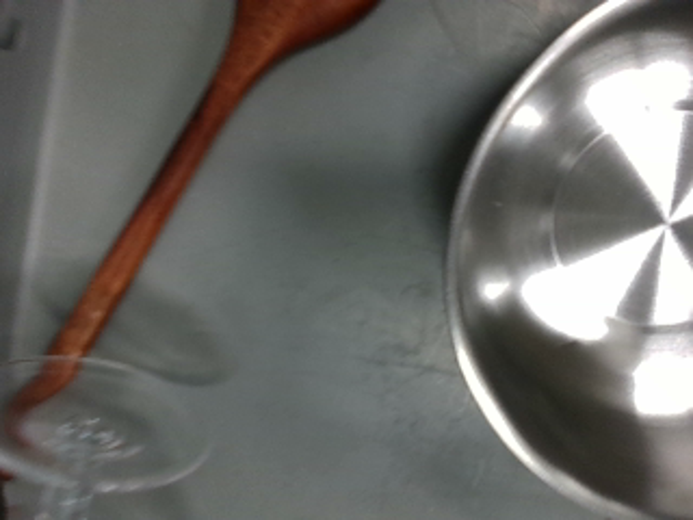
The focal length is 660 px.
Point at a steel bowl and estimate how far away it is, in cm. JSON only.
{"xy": [596, 250], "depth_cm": 18.8}
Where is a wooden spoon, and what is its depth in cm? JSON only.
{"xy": [185, 174], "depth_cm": 19.4}
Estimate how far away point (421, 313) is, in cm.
19.9
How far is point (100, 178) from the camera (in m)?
0.204
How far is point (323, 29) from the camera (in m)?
0.180
